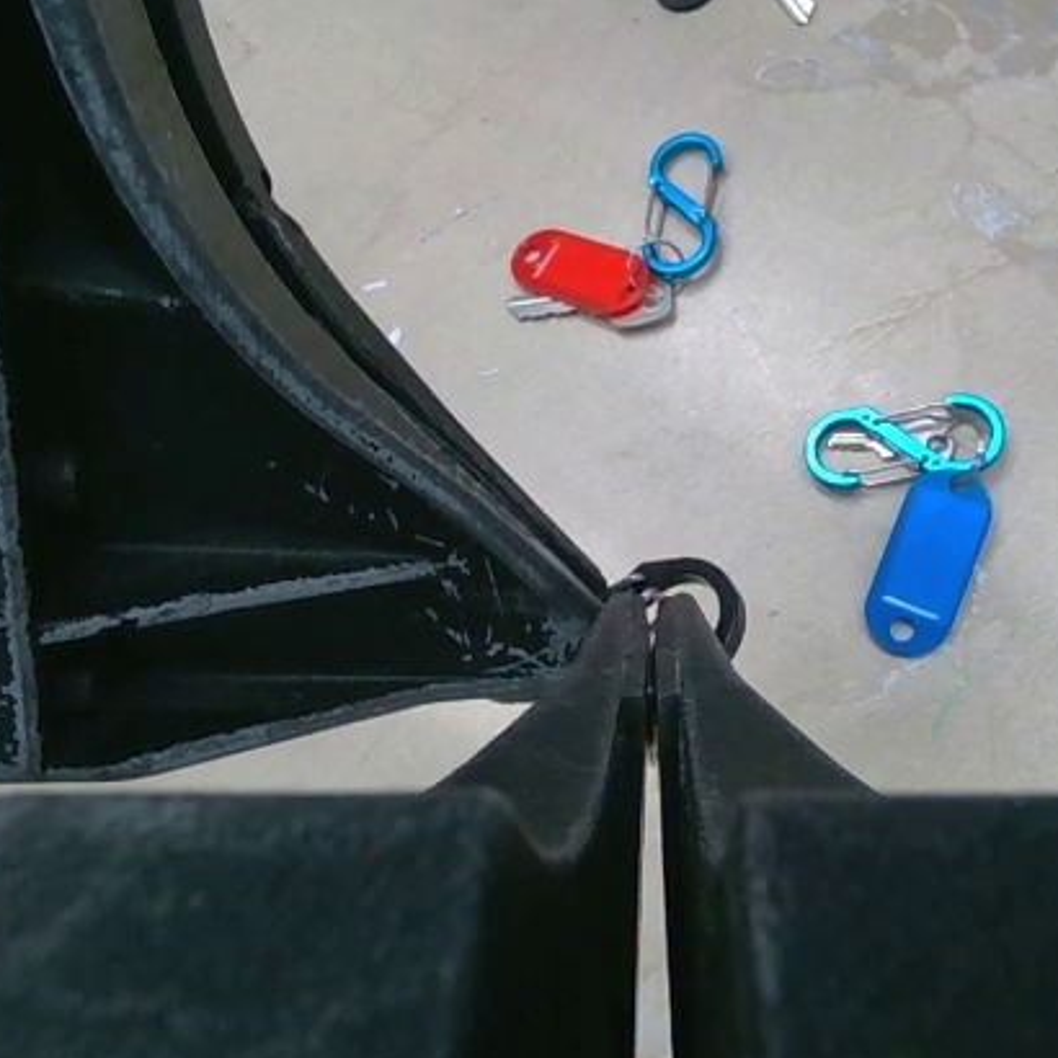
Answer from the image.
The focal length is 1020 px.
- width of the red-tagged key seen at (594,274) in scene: 2 cm.
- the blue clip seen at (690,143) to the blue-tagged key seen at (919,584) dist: 16 cm.
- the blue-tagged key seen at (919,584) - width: 2 cm.
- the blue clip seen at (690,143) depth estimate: 32 cm.
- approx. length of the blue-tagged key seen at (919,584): 5 cm.
